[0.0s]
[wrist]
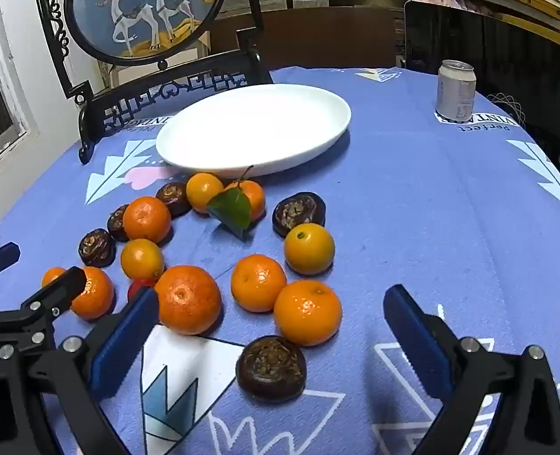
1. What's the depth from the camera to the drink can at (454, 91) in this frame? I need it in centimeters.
Approx. 30.8 centimetres.
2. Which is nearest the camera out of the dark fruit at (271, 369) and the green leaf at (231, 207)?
The dark fruit.
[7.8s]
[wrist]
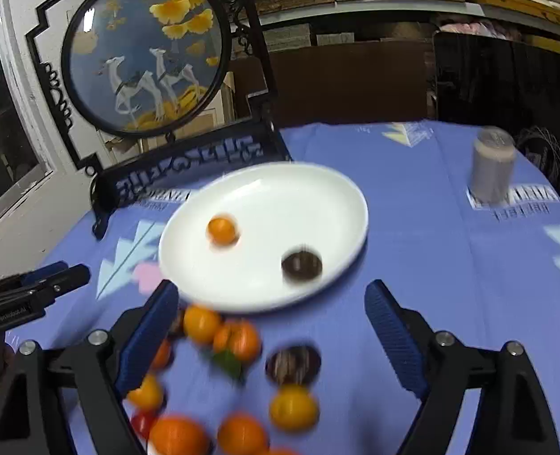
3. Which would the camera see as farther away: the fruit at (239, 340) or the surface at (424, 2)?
The surface at (424, 2).
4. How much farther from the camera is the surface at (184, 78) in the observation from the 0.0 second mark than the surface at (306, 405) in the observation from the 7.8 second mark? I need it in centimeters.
27.9 centimetres.
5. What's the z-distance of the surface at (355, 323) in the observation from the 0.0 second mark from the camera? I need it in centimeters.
Approx. 16.9 centimetres.
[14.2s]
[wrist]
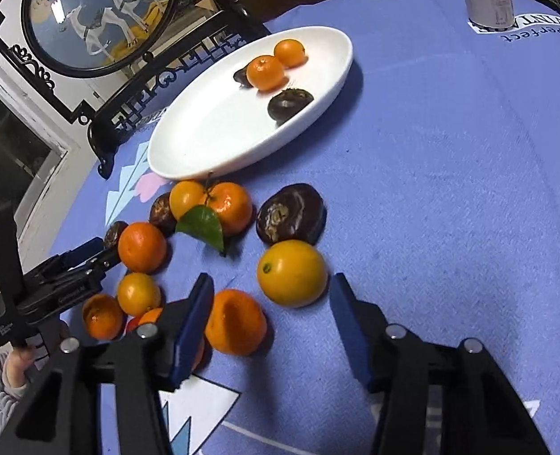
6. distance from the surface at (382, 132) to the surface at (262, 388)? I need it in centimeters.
Approx. 18.9 centimetres.
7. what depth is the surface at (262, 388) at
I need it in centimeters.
Approx. 13.6 centimetres.
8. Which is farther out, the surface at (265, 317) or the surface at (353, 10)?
The surface at (353, 10).
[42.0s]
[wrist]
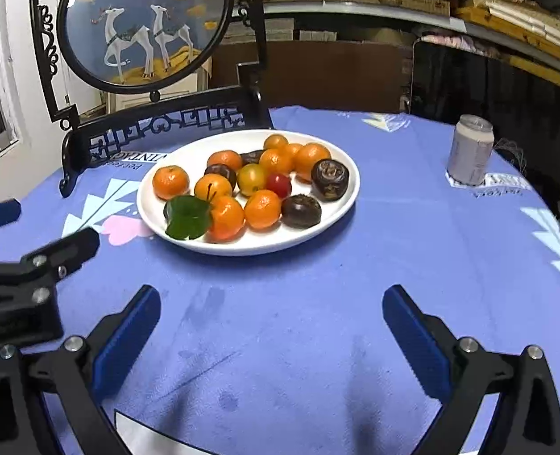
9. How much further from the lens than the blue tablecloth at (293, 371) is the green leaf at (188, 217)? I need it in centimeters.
Approx. 4.5 centimetres.
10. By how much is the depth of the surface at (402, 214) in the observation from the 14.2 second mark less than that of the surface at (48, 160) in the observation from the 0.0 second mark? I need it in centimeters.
80.9 centimetres.
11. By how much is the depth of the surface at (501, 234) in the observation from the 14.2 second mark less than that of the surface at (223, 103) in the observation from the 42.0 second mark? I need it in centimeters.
32.7 centimetres.
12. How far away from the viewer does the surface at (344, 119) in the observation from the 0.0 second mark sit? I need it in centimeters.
Approx. 30.2 centimetres.
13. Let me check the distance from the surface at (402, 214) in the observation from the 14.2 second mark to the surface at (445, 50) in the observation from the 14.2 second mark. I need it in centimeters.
Approx. 19.9 centimetres.
